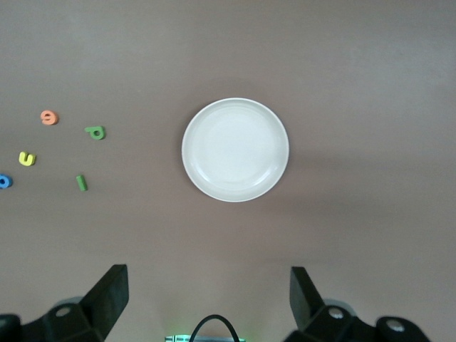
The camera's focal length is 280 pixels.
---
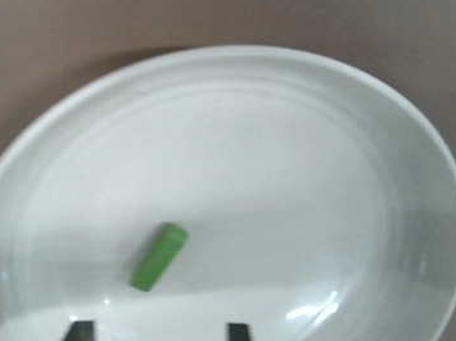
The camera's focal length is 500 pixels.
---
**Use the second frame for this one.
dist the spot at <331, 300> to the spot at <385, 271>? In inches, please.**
1.1 in

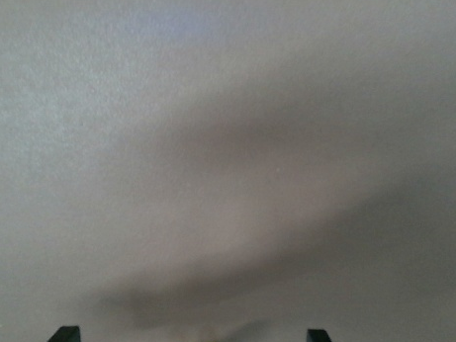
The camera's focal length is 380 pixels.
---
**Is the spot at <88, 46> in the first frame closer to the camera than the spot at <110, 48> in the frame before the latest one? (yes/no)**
No

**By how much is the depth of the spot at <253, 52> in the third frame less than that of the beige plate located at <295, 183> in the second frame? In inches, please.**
1.8 in

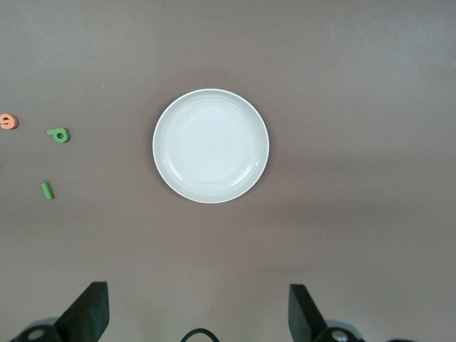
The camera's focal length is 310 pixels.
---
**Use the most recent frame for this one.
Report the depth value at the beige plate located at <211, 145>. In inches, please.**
21.5 in

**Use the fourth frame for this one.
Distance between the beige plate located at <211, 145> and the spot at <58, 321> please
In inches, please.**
17.6 in

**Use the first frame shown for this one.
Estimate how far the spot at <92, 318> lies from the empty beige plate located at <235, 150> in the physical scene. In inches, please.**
17.3 in

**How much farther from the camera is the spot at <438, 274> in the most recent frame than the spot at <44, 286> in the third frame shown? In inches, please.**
18.6 in

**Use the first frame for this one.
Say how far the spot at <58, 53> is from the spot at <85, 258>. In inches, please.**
16.3 in

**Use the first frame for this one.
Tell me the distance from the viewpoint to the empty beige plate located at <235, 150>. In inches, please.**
21.1 in

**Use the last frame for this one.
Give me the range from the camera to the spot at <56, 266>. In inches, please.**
23.4 in

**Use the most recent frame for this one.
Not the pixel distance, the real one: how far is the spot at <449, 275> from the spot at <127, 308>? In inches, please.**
26.8 in

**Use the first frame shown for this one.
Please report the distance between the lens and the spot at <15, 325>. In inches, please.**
4.0 in

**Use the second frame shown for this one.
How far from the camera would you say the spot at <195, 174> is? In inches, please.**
7.5 in

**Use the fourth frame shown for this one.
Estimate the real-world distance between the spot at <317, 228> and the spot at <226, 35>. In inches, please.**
15.4 in

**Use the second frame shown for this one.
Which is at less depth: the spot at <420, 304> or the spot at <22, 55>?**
The spot at <22, 55>

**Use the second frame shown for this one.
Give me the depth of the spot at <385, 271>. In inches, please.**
8.8 in

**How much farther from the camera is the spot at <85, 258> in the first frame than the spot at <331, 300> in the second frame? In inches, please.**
14.3 in

